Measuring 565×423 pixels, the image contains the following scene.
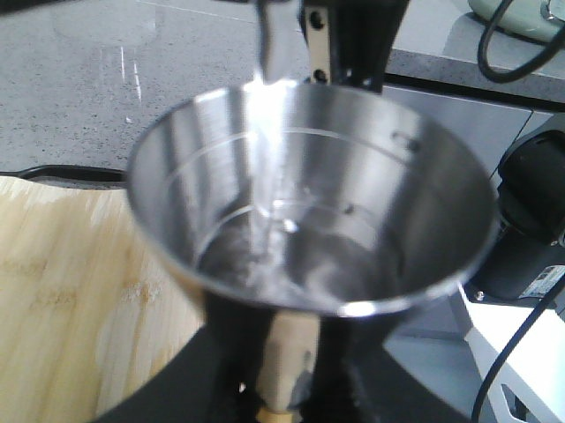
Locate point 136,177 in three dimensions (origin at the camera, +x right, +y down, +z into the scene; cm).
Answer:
(-2.6, -0.3, 7.6)

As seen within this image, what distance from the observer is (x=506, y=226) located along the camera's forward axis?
1.307ft

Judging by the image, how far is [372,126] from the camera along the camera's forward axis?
0.350 feet

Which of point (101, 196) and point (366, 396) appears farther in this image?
point (101, 196)

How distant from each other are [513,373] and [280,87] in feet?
1.372

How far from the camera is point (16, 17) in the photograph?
1.598 ft

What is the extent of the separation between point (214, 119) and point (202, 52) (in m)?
0.450

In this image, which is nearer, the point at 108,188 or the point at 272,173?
the point at 272,173

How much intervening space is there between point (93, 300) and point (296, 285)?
14.6 cm

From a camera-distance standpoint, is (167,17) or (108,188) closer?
(108,188)

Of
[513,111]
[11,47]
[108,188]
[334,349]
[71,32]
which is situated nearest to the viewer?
[334,349]

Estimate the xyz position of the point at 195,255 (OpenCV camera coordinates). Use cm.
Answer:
(-2.2, 1.5, 10.9)

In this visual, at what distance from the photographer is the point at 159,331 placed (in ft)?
0.713

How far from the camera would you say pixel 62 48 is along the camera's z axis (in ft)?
1.486

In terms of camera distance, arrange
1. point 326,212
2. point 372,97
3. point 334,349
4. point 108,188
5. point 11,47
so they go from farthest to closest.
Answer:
1. point 11,47
2. point 108,188
3. point 326,212
4. point 372,97
5. point 334,349

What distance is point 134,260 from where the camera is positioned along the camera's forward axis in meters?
0.247

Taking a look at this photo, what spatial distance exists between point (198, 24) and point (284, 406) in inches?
22.75

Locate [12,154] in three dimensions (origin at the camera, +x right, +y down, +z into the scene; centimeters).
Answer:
(-19.6, -2.9, 31.9)

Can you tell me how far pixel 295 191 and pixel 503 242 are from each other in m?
0.347

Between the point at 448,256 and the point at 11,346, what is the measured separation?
20.0 cm

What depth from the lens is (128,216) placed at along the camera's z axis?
272mm

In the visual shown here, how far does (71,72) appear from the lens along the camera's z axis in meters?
0.422

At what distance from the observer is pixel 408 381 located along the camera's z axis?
0.070m
